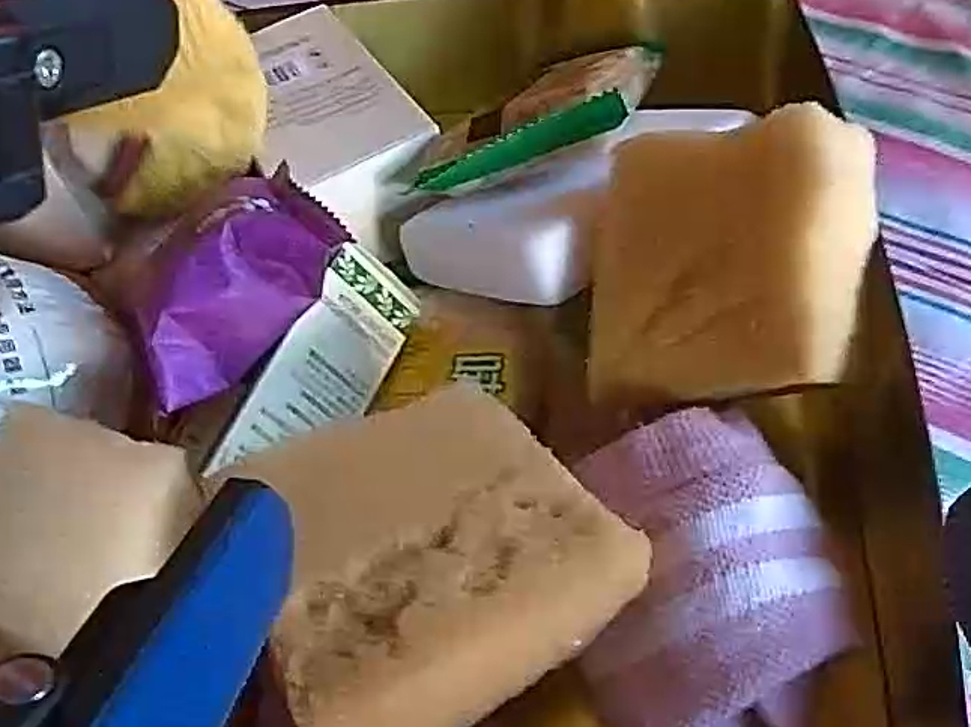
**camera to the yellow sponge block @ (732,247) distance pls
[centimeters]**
Around 19.7 cm.

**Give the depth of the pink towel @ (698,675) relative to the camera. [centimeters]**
15.6 cm, roughly.

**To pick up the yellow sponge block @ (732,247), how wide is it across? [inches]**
2.4 in

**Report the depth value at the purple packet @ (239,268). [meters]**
About 0.195 m.

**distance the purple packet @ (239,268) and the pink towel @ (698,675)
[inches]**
The distance is about 5.1 in.

